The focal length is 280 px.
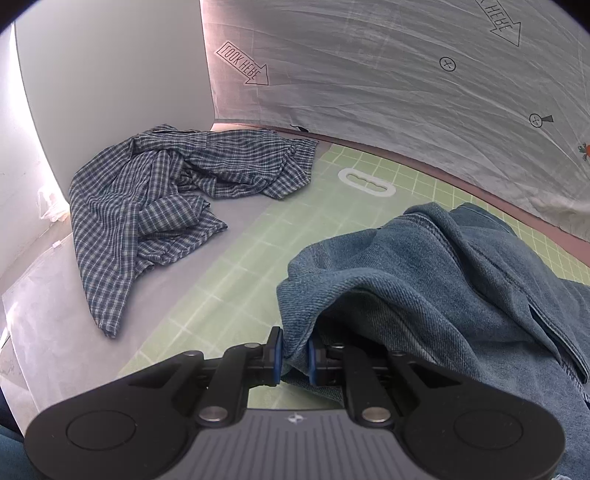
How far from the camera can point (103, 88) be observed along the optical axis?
0.295 metres

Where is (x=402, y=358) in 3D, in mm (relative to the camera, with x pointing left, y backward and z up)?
(-39, -89, -31)

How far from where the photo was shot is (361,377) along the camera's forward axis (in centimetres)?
7.9

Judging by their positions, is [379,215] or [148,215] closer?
[148,215]

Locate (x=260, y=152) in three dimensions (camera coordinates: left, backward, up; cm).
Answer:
(5.4, -42.0, 19.1)

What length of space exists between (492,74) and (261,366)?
536mm

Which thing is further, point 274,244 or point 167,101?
point 167,101

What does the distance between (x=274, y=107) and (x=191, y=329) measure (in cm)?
50.1

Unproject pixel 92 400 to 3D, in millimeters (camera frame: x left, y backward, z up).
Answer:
(55, -55, -36)

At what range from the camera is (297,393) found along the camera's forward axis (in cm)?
21.8

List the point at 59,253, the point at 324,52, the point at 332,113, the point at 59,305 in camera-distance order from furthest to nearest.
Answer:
1. the point at 332,113
2. the point at 324,52
3. the point at 59,253
4. the point at 59,305

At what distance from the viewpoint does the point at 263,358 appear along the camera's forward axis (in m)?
0.102

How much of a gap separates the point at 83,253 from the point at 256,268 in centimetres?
21.2

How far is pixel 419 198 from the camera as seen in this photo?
1.361ft

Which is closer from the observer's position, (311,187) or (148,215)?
(148,215)

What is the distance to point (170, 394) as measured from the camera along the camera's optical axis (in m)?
0.065

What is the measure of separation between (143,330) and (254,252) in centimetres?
15.3

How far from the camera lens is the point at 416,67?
0.352 meters

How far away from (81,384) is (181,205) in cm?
24.0

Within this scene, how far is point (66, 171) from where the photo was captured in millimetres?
305

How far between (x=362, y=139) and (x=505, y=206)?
32.2 centimetres

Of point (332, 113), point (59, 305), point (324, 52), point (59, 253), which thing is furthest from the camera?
point (332, 113)

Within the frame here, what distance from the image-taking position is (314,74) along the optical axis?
0.449 metres
